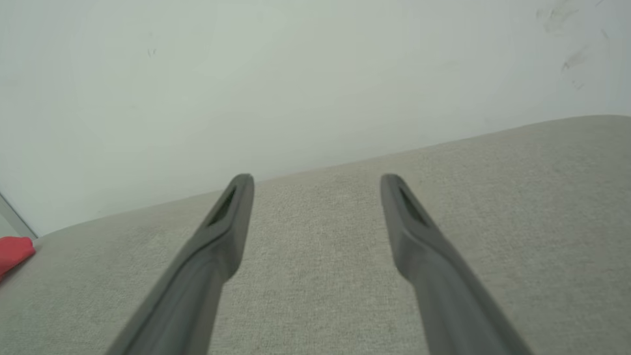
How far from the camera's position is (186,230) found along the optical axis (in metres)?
0.440

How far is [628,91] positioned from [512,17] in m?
0.272

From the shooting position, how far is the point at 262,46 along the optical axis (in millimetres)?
595

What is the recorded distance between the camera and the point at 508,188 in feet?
1.083

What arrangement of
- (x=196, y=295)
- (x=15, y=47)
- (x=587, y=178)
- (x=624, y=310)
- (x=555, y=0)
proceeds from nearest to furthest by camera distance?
(x=196, y=295) → (x=624, y=310) → (x=587, y=178) → (x=555, y=0) → (x=15, y=47)

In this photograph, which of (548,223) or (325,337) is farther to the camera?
(548,223)

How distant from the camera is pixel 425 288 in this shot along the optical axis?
0.075 meters

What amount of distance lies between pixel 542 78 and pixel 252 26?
0.544m

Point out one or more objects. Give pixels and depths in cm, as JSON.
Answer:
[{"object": "wall", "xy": [288, 32], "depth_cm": 57.7}]

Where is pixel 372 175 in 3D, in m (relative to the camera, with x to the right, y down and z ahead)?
(0.078, -0.003, 0.433)

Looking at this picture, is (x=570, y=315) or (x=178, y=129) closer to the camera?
(x=570, y=315)

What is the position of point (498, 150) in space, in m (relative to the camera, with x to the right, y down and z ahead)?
(0.235, -0.035, 0.405)

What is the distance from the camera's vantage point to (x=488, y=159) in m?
0.390

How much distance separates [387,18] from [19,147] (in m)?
0.948

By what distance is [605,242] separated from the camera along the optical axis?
0.246 meters

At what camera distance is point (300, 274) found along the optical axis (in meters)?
0.303

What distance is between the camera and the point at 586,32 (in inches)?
20.57

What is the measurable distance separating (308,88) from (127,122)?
42.9 centimetres
